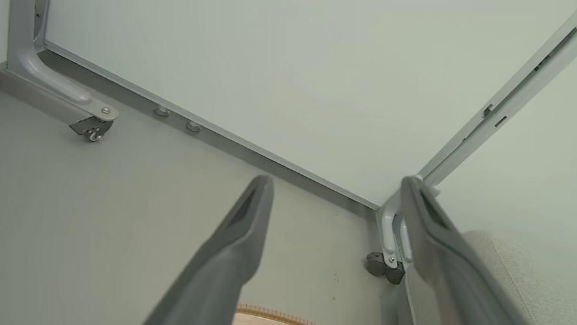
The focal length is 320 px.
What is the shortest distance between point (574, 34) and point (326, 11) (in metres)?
0.549

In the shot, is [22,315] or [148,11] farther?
[148,11]

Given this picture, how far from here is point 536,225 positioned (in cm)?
91.5

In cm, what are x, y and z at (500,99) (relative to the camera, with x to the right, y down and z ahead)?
(51.2, -15.3, 71.4)

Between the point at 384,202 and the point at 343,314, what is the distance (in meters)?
0.360

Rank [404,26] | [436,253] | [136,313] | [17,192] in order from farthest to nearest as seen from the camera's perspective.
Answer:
[404,26]
[17,192]
[136,313]
[436,253]

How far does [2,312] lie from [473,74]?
0.930 m

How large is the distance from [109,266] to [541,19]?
0.950 meters

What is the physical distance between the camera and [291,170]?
975 millimetres

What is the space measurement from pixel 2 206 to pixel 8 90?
290 millimetres

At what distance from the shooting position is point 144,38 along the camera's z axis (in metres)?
0.717

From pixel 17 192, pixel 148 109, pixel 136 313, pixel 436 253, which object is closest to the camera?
pixel 436 253

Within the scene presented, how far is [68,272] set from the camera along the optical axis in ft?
1.693

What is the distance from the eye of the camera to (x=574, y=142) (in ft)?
2.438

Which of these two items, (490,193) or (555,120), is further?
(490,193)

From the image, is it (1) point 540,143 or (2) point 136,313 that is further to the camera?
(1) point 540,143

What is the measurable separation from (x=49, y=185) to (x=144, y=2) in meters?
0.393

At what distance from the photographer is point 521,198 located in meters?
0.862

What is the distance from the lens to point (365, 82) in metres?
0.722

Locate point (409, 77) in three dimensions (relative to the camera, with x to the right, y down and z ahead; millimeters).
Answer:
(277, -195, 706)

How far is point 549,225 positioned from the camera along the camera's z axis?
35.80 inches

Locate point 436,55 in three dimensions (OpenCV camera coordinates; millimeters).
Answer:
(325, -237, 671)

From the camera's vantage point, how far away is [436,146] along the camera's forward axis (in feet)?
2.621
